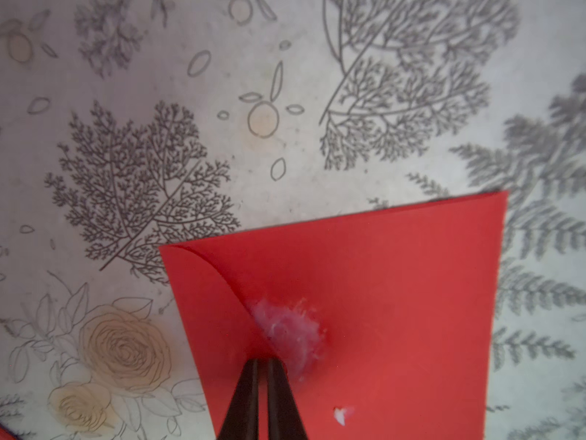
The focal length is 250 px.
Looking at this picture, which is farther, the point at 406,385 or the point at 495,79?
the point at 406,385

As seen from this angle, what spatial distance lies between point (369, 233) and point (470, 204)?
2.8 centimetres

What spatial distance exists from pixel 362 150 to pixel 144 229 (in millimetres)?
69

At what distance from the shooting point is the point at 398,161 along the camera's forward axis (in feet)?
0.234

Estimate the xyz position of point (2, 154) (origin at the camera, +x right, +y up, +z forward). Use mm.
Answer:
(-87, 18, 66)

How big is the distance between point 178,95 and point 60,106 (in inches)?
1.32

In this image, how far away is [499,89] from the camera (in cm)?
6.7

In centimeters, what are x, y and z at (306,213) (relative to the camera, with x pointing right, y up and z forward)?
(0.3, 0.2, 7.4)

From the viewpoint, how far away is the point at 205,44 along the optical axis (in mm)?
61

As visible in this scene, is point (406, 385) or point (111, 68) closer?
point (111, 68)

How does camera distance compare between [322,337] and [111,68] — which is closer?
[111,68]

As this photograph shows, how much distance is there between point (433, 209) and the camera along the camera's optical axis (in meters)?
0.074

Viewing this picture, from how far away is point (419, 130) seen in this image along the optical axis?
69mm

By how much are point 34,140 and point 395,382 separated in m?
0.138

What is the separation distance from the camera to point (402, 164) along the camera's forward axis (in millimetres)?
72

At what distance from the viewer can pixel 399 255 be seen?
0.255ft

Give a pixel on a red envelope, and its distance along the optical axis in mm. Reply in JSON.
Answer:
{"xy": [383, 285], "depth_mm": 80}

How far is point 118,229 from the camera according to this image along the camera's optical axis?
0.240 ft
